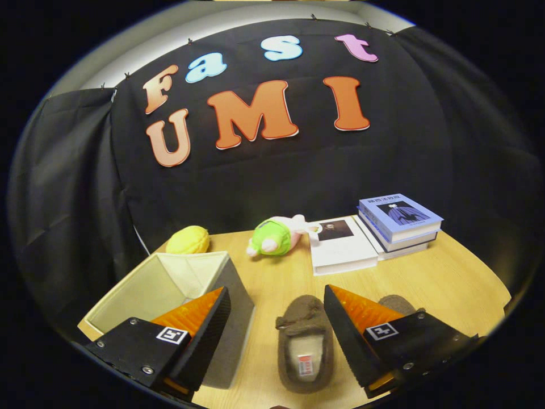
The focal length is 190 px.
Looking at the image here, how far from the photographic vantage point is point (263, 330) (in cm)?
25.9

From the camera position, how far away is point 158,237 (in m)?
0.952

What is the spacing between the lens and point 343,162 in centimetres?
71.6

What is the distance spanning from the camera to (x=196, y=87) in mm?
670

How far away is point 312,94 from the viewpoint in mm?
636

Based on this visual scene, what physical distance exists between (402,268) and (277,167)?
61.6 cm

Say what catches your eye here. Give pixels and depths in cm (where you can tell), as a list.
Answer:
- white book (342,245): 44.9 cm
- yellow plush (188,240): 57.8 cm
- beige fabric storage box (157,287): 28.1 cm
- wooden table (435,284)
- brown slipper (304,341)

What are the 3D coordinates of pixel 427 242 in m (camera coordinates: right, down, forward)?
(0.398, 0.106, 0.345)

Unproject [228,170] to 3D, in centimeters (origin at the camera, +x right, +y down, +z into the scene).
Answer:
(-19.2, -17.0, 78.5)

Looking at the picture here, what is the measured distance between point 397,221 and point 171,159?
0.951 meters

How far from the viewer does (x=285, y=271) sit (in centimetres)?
44.3

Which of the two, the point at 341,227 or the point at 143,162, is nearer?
the point at 341,227

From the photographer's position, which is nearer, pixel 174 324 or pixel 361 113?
pixel 174 324

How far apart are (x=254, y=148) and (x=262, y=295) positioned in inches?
24.68

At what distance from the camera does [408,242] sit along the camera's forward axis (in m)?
0.349

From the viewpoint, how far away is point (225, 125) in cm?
71.8

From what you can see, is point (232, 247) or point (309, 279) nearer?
point (309, 279)

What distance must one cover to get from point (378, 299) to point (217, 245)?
595 mm
